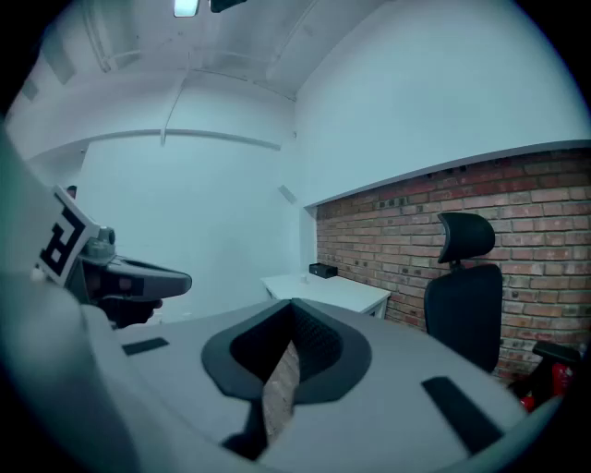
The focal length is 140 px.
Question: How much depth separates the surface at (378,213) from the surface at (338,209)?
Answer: 32.4 cm.

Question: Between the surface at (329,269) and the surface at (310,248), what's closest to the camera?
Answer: The surface at (329,269).

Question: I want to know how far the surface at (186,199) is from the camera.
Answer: 99.6 cm.

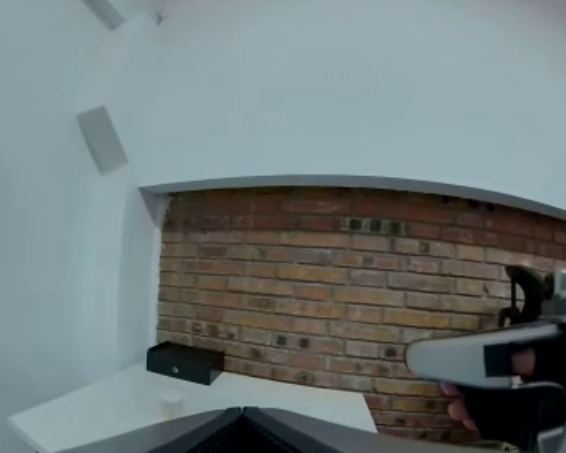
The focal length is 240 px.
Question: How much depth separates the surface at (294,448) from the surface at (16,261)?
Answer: 36.1 cm.

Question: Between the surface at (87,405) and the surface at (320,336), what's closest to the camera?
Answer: The surface at (87,405).

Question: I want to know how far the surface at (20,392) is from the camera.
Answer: 32.1 cm.

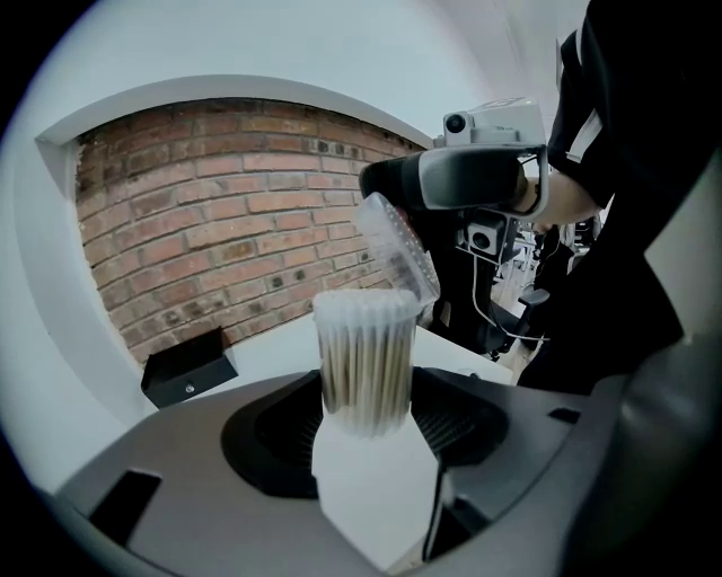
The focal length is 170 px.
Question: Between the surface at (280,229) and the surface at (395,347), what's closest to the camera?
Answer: The surface at (395,347).

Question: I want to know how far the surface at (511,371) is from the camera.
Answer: 31.4 cm.

